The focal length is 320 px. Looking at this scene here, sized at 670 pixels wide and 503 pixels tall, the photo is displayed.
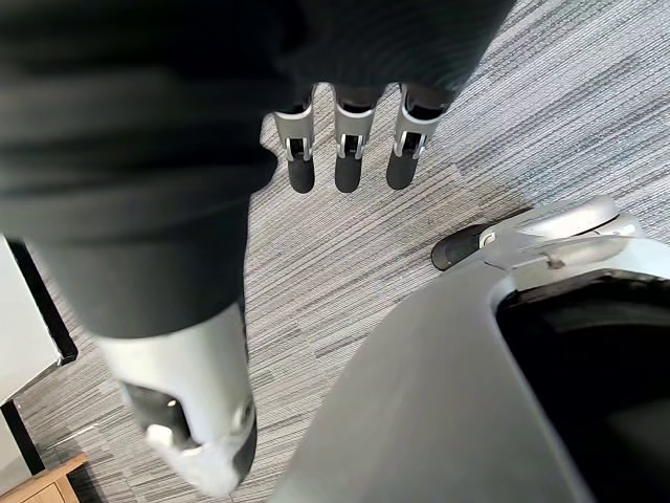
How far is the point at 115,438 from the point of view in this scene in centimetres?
90.3

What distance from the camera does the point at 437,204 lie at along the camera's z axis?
51.9 centimetres

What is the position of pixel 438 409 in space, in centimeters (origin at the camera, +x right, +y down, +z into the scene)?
(2.4, 3.2, 6.9)

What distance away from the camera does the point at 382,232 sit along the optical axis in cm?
55.9

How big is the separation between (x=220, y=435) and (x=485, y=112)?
549 millimetres

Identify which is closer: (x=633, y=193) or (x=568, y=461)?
(x=568, y=461)

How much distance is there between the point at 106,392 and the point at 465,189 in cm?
102.3

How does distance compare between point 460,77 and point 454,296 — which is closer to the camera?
point 460,77

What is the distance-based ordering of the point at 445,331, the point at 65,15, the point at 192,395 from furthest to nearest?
the point at 445,331 → the point at 192,395 → the point at 65,15

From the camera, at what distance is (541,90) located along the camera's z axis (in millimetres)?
448

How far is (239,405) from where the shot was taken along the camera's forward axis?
2.85 inches

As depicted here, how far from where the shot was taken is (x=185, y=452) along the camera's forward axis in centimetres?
6.9

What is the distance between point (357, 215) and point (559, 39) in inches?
14.74

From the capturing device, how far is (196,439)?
69mm

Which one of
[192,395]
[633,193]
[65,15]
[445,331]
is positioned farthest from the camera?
[633,193]

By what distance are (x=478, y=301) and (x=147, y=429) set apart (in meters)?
0.10

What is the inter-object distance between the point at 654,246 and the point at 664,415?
0.267 ft

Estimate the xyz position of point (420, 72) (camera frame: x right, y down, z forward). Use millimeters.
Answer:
(20, -41, 68)

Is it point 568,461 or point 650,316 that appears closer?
point 568,461

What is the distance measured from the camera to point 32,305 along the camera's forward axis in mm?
855

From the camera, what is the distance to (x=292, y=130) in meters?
0.15

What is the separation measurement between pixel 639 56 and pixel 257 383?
0.86 m

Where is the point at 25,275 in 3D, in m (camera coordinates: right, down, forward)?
(-0.818, 0.030, 0.852)
